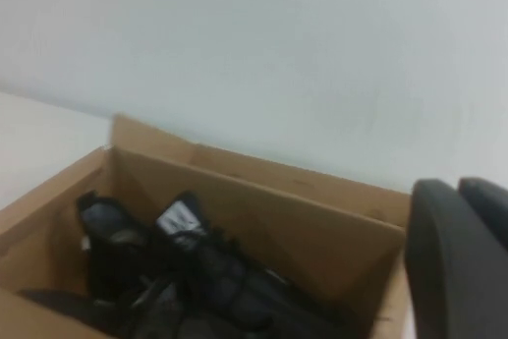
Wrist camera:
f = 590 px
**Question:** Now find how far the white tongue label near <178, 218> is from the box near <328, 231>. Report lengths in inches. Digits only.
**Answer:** 5.4

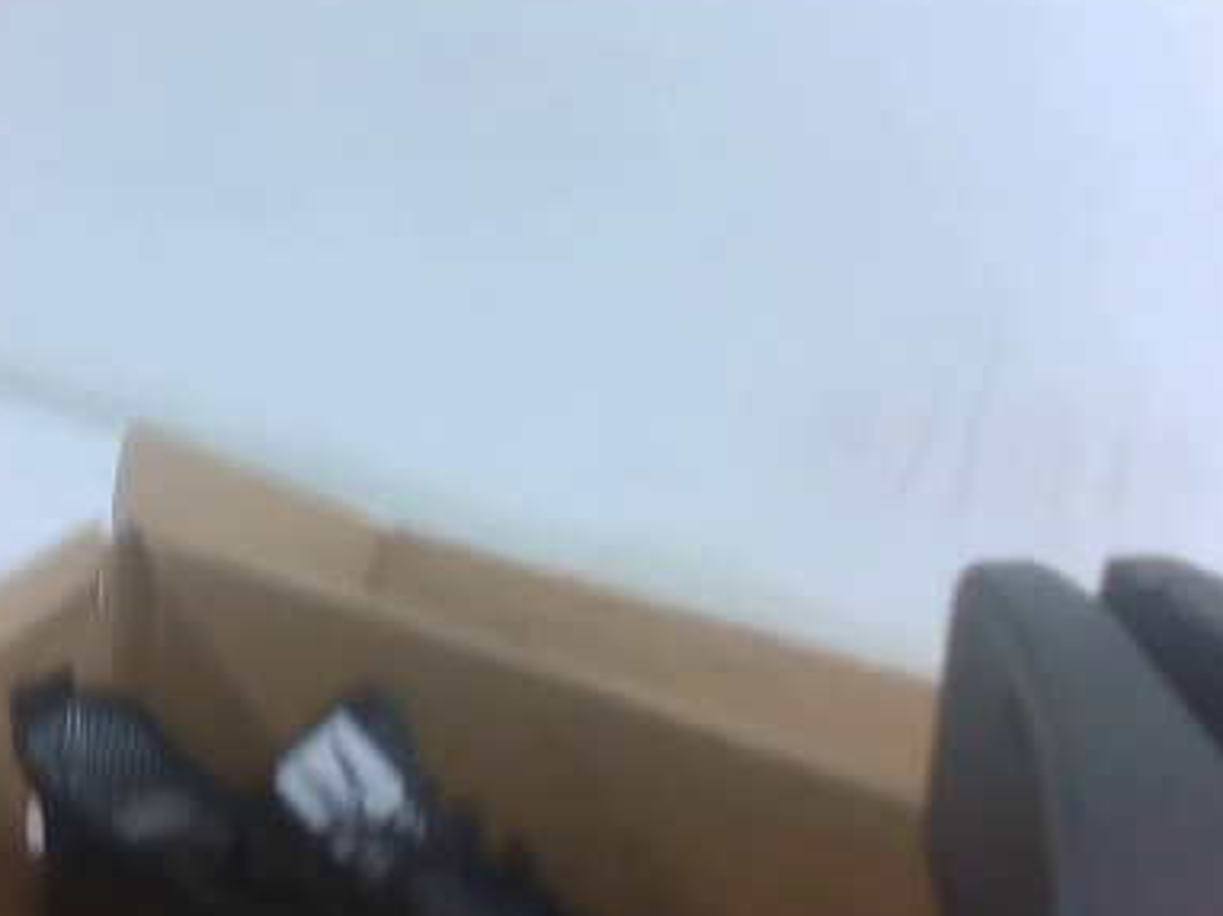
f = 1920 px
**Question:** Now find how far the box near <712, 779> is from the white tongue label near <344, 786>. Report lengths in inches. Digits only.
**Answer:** 4.3

